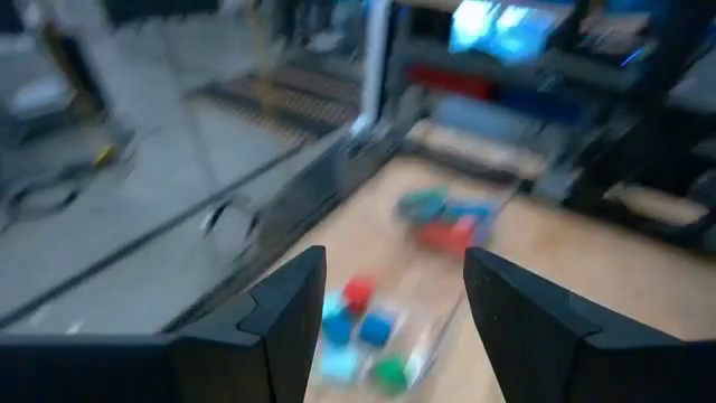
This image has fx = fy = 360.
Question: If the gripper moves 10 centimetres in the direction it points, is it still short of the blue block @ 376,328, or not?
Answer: yes

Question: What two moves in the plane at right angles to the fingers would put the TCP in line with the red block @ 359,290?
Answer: 1.2 centimetres left, 18.6 centimetres down

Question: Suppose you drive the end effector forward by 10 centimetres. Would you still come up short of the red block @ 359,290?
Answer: yes

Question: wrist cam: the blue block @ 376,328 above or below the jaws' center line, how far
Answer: 20.5 centimetres down

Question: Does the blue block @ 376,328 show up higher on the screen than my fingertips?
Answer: no

